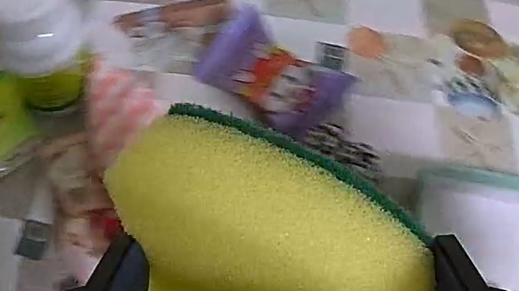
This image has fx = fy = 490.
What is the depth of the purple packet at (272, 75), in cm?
33.6
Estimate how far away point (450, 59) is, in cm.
37.5
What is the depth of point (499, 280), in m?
0.287
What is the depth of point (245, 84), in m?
0.311
